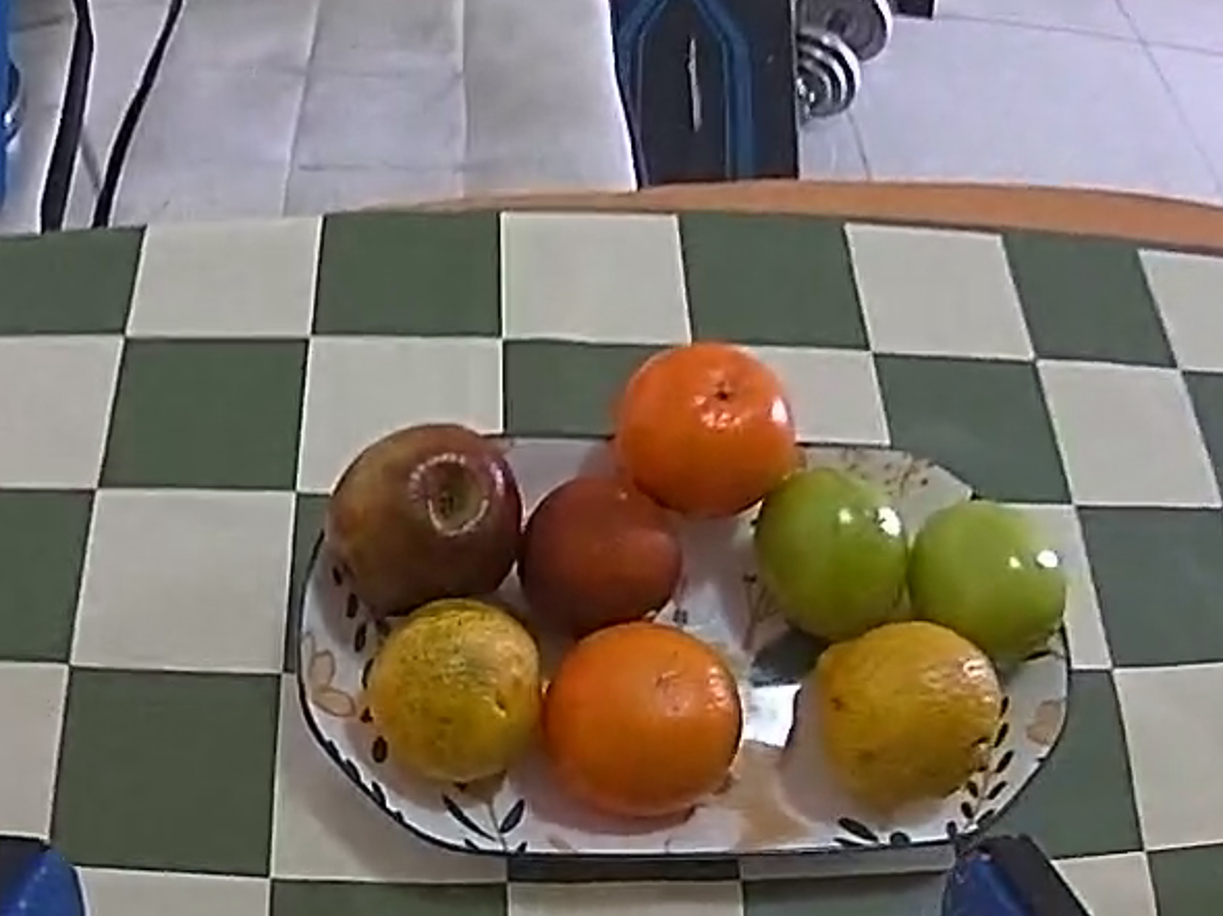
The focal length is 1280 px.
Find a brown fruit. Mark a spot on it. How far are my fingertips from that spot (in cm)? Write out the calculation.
Where the fingertips would meet: at (502, 831), depth ≈ 13.1 cm
Brown fruit: at (420, 518), depth ≈ 40.9 cm
Forward = object depth - fingertip depth = 40.9 - 13.1 = 27.8 cm
Right of the fingertips ≈ -2.7 cm
Down from the fingertips ≈ -2.9 cm
Distance = √(forward² + right² + down²) = √(27.8² + (-2.7)² + (-2.9)²) = 28.1 cm
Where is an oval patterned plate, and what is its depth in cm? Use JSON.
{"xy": [779, 798], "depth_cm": 42.5}
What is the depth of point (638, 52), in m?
1.522
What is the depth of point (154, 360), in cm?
52.2
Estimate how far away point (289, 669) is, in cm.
45.5
